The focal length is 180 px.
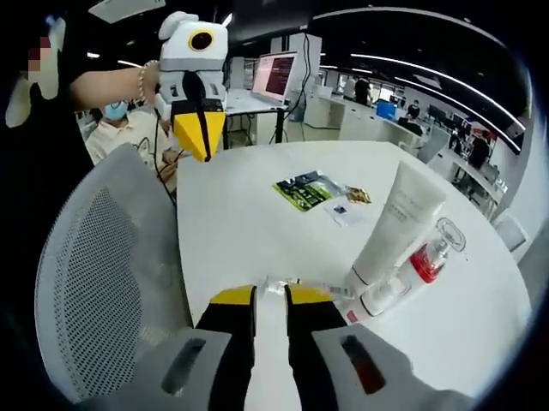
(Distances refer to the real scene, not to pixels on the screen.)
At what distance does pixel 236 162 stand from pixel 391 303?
1.641ft

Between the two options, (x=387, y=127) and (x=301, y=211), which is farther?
(x=387, y=127)

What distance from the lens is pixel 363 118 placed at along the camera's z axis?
2.25m

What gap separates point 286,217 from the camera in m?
0.35

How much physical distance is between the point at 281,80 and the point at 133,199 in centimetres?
65.7

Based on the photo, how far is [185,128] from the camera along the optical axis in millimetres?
127

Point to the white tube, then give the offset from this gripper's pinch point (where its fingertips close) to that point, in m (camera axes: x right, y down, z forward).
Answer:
(399, 223), offset (0.120, -0.038, 0.025)

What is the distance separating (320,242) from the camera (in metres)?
0.30

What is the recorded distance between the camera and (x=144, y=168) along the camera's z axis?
287 millimetres

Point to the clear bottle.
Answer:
(429,257)

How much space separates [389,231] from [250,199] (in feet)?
0.94

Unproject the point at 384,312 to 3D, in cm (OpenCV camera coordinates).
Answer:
(16.9, 16.1, 19.8)

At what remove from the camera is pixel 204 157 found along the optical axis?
13.4cm

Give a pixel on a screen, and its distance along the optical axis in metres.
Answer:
(274, 77), 0.624 metres

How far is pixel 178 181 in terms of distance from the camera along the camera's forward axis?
1.408 ft

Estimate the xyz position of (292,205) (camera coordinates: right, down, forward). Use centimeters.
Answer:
(4.2, -0.2, 38.0)

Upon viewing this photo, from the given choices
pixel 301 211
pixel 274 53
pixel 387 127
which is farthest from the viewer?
pixel 387 127

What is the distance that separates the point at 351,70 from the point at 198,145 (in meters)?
6.08

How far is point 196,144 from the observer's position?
0.426ft

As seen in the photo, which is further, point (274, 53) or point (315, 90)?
point (315, 90)
